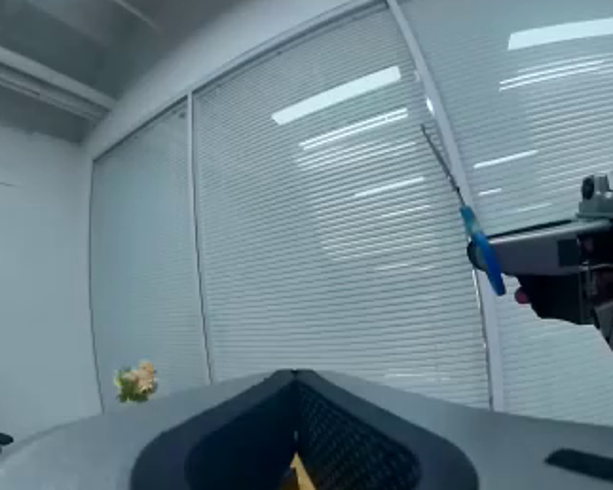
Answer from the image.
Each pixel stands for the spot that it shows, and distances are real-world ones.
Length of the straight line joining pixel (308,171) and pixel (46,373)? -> 209.1 cm
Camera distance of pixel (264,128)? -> 119.7 cm
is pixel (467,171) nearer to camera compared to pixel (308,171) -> Yes
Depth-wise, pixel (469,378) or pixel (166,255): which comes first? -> Pixel (469,378)
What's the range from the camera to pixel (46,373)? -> 139.9 cm
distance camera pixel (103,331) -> 161.0 cm
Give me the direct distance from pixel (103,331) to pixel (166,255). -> 84.0 cm
